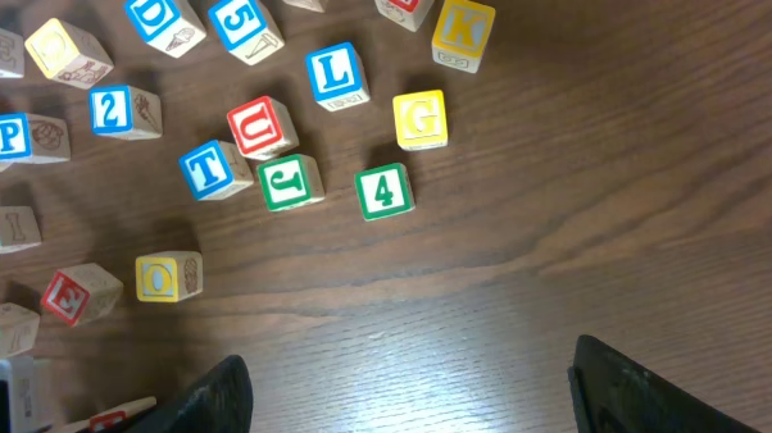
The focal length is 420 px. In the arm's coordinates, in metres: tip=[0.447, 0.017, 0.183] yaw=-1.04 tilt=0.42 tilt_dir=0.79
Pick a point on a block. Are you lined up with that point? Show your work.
Block: at (463, 51)
Where the gripper would land: (431, 273)
Error right in the picture: about 0.020 m
Error up in the picture: about 0.134 m
Picture right, in the arm's axes = (cos(yaw), sin(yaw)) = (cos(-1.04), sin(-1.04)) = (0.506, -0.862)
Picture up, in the arm's axes = (-sin(yaw), cos(yaw)) = (0.862, 0.506)
Move = error right * picture right + error up * picture up = 0.020 * (0.506, -0.862) + 0.134 * (0.862, 0.506) = (0.126, 0.051) m
New position = tip + move = (0.447, 0.017) + (0.126, 0.051) = (0.573, 0.068) m
Length of the move = sqrt(0.126^2 + 0.051^2) = 0.136 m
Lined up (within 0.02 m)? 0.136 >= 0.02, so no
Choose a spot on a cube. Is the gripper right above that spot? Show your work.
Cube: at (73, 62)
Where the gripper would land: (431, 273)
Error right in the picture: about -0.236 m
Error up in the picture: about 0.140 m
Picture right, in the arm's axes = (cos(yaw), sin(yaw)) = (cos(-1.04), sin(-1.04)) = (0.506, -0.862)
Picture up, in the arm's axes = (-sin(yaw), cos(yaw)) = (0.862, 0.506)
Move = error right * picture right + error up * picture up = -0.236 * (0.506, -0.862) + 0.140 * (0.862, 0.506) = (0.001, 0.274) m
New position = tip + move = (0.447, 0.017) + (0.001, 0.274) = (0.448, 0.291) m
Length of the move = sqrt(0.001^2 + 0.274^2) = 0.274 m
Lined up (within 0.02 m)? 0.274 >= 0.02, so no
